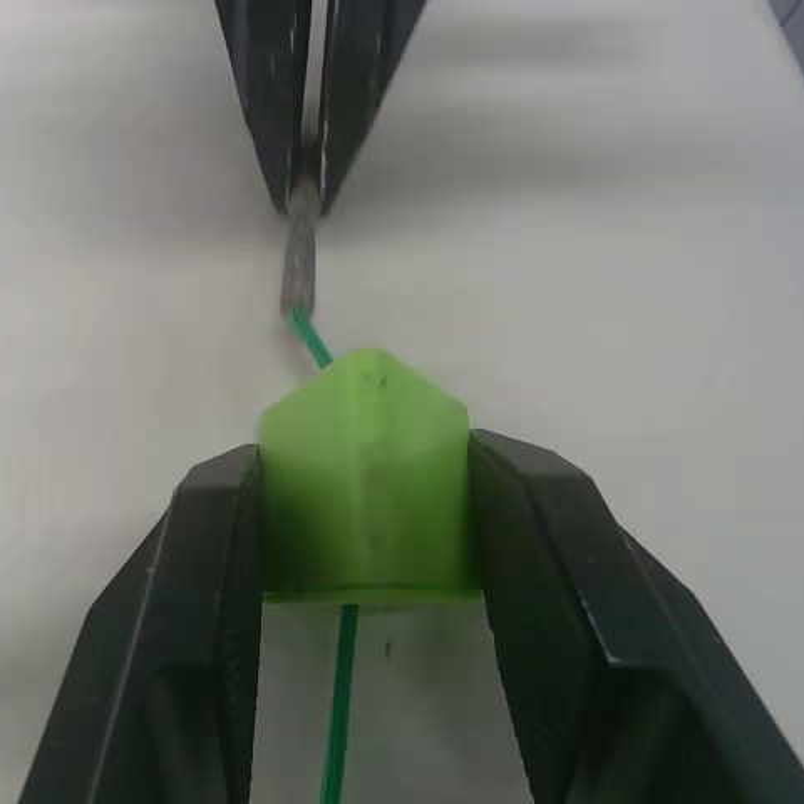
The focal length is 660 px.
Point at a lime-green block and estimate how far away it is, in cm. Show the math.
Position in the image: (364, 474)
Edges: (360, 351), (373, 603)
Size in the image = sqrt((373 - 360)**2 + (603 - 351)**2) = 252 px
Actual size ~ 3.3 cm
Distance from the camera = focal length * actual size / size in the image = 660 * 3.3 / 252 = 8.6 cm
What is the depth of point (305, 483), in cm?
8.6
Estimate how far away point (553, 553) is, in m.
0.065
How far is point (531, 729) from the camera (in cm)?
7.1
